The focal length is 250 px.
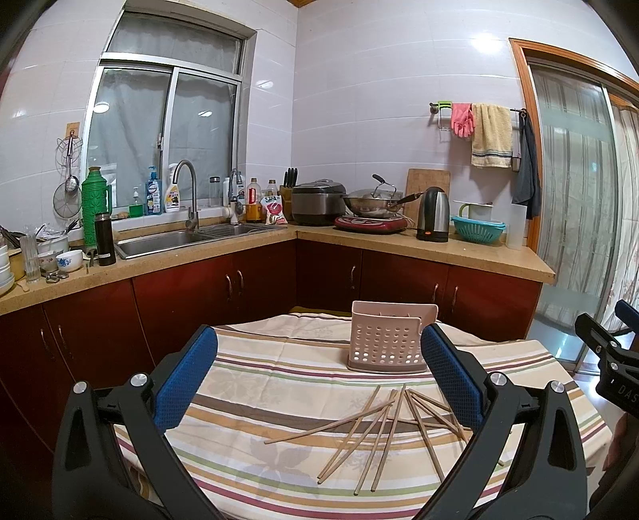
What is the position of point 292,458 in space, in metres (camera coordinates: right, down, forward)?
(-0.043, 0.305, 0.284)

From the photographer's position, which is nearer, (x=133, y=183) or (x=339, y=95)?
(x=133, y=183)

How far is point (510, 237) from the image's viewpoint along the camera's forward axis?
0.91m

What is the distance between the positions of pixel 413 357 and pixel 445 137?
1249mm

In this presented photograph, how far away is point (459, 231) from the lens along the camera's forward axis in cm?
103.0

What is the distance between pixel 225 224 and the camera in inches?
54.72

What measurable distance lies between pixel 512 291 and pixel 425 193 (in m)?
0.52

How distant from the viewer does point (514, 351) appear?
49.1 centimetres

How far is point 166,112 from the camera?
1071 mm

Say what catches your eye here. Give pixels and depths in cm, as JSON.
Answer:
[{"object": "striped tablecloth", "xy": [256, 360], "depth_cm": 52.2}]

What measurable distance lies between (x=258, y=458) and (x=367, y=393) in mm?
246

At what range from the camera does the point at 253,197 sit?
4.602ft

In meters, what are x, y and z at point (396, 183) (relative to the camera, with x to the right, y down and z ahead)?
(0.465, -0.457, 1.407)

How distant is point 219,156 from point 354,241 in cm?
118.7

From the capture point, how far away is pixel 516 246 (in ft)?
2.89

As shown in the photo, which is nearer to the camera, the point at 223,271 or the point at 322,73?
the point at 223,271

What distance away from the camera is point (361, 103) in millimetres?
1410

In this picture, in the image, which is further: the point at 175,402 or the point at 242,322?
the point at 242,322
